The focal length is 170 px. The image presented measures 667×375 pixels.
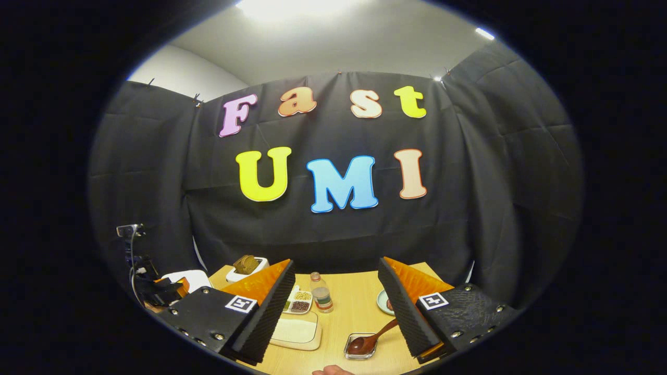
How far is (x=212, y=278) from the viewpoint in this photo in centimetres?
65.2

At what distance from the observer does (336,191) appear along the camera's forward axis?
2.931 ft

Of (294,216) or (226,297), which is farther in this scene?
(294,216)

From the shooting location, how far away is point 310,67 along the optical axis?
5.721 ft

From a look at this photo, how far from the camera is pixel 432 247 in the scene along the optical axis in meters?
0.829

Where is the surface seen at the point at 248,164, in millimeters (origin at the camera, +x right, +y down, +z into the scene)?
(-519, -179, 910)

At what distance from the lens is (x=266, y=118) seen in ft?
3.025

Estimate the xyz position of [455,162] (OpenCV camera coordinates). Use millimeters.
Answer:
(766, -206, 844)

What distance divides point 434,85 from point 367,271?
1.590 meters

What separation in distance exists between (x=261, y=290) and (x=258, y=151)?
0.996m

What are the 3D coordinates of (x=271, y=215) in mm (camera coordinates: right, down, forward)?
(-356, 157, 902)

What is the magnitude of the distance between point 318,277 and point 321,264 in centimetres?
44.4

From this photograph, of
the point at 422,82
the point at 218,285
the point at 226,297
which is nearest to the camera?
the point at 226,297

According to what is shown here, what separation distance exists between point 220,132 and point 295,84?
64.3 cm

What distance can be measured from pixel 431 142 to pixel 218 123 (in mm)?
1416

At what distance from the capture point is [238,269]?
551mm

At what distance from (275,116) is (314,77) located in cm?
45.0

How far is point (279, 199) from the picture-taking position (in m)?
0.906

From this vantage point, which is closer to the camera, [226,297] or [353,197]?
[226,297]

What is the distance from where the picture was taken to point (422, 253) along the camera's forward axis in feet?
2.734

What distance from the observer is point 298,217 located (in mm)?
899

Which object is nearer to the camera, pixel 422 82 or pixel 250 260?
pixel 250 260

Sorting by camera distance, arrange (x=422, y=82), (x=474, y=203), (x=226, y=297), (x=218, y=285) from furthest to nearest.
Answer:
(x=422, y=82) > (x=474, y=203) > (x=218, y=285) > (x=226, y=297)
